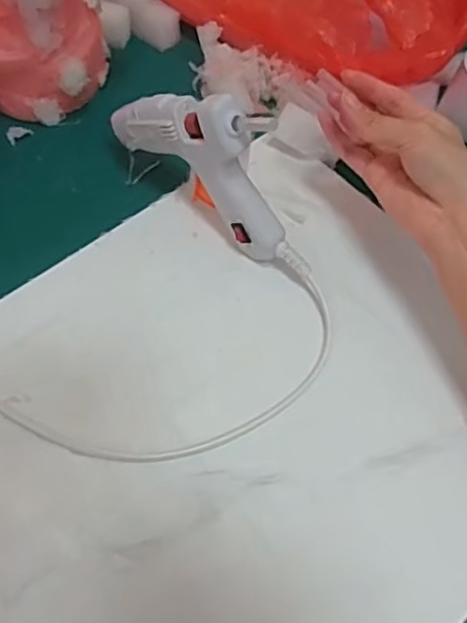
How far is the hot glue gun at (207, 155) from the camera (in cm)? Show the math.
Edges: (118, 108), (280, 252)
Real size ~ 13.9 cm
Size in pixels = sqrt((280 - 118)**2 + (252 - 108)**2) = 217 px
Focal length ~ 640 px
Distance from the camera = focal length * real size / size in pixels = 640 * 13.9 / 217 = 41.0 cm
